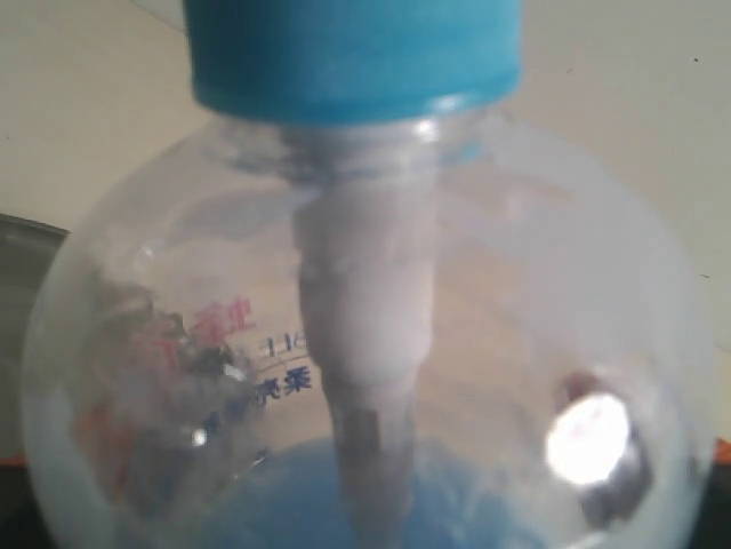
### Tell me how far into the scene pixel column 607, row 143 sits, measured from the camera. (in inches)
Roughly 15.4 in.

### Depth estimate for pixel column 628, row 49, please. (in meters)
Approximately 0.360 m.

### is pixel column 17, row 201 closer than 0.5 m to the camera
Yes.

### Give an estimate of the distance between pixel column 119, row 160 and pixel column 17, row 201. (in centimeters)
About 6.8 cm.

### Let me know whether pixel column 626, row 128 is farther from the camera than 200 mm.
Yes.

